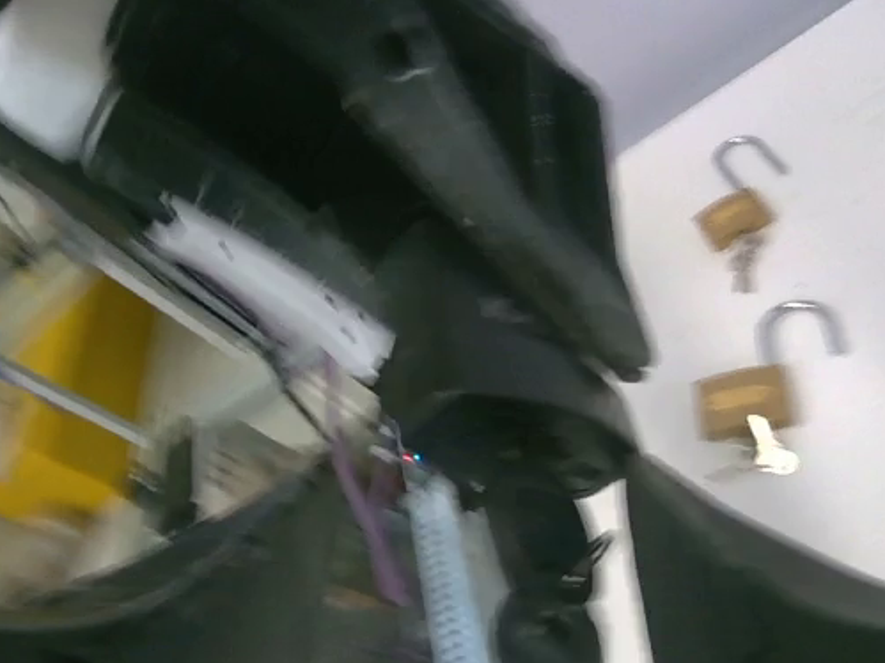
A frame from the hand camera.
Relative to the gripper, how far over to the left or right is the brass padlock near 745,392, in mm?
Right: 194 mm.
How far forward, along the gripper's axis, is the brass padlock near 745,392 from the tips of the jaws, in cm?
24.5 cm.
